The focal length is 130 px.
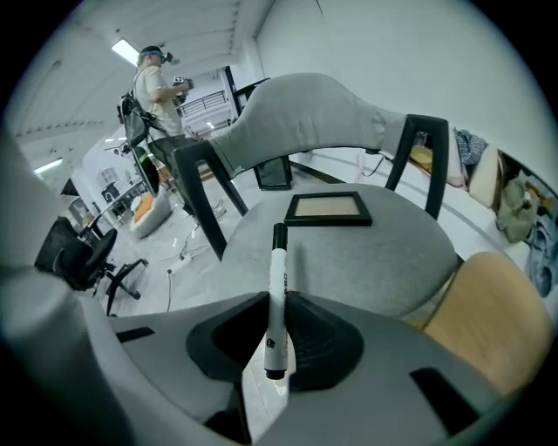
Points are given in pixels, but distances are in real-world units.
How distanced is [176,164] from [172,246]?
130.8cm

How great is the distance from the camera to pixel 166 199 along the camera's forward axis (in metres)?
1.770

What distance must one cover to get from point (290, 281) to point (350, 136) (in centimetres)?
43.2

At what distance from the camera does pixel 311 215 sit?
237mm

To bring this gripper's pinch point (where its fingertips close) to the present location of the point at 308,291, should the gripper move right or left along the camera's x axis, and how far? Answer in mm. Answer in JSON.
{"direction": "right", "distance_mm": 40}

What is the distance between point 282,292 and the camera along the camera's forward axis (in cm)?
10.9

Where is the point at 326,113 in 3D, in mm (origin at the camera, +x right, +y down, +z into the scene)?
(143, -344, 321)

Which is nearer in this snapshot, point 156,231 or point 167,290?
point 167,290

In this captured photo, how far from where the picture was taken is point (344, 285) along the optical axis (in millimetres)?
138

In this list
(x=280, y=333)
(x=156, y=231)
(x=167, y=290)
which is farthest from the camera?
(x=156, y=231)

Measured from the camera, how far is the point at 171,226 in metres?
1.427

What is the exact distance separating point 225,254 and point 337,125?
0.466m

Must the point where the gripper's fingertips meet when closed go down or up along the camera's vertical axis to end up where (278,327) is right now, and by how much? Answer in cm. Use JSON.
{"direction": "down", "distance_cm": 3.2}

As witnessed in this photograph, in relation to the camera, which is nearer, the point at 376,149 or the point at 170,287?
the point at 376,149

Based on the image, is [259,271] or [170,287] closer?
[259,271]

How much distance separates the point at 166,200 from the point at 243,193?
1422 mm

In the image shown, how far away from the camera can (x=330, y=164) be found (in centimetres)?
114.1

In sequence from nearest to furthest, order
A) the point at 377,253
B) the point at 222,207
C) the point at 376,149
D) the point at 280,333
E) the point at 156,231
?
1. the point at 280,333
2. the point at 377,253
3. the point at 376,149
4. the point at 222,207
5. the point at 156,231

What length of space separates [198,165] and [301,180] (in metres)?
1.395

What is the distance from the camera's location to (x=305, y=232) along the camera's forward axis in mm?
222

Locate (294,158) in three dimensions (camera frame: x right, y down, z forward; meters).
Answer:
(0.208, -0.977, 1.772)

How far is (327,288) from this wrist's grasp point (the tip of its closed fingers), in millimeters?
74

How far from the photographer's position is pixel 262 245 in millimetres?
222

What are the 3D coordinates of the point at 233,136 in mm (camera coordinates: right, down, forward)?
(-119, -230, 291)

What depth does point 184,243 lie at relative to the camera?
1.064 metres

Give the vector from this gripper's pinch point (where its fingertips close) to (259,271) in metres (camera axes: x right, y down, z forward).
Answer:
(-0.022, 0.012, 0.075)

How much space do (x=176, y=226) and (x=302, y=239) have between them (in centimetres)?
177.3
